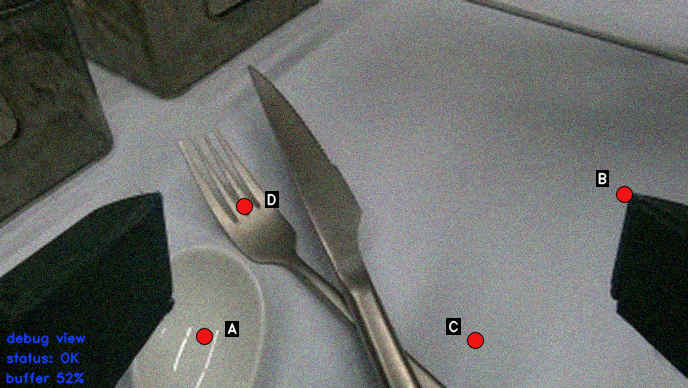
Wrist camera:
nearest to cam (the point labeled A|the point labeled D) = point labeled A
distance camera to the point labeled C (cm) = 17.0
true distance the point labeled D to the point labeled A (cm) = 5.7
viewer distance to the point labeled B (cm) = 22.6
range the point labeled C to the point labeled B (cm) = 12.1
